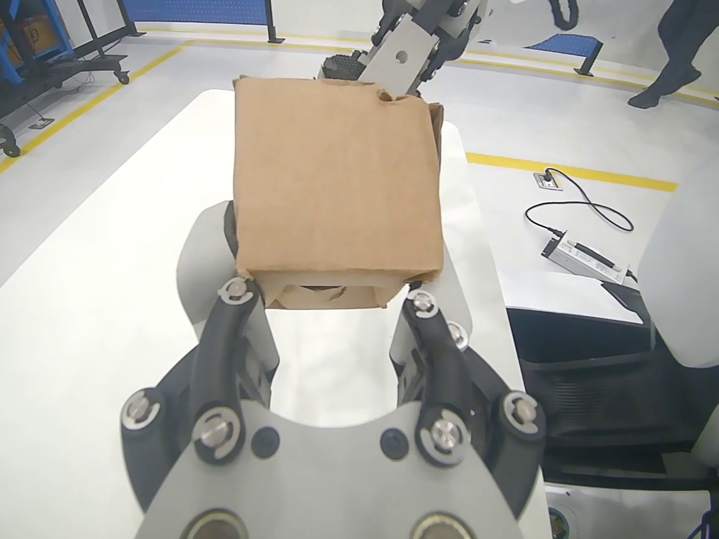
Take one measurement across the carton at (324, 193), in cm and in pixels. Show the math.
Real size ≈ 7.1 cm
Edges: (233, 193), (439, 193)
Size in the image = 439 - 233 = 206 px
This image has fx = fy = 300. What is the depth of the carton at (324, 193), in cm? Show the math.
Distance from the camera = focal length × real size / size in the image = 300 × 7.1 / 206 = 10.3 cm
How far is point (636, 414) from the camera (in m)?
0.48
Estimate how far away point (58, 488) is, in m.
0.21
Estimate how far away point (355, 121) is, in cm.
11.0
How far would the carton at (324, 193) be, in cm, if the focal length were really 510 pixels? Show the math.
Distance from the camera = focal length × real size / size in the image = 510 × 7.1 / 206 = 17.6 cm
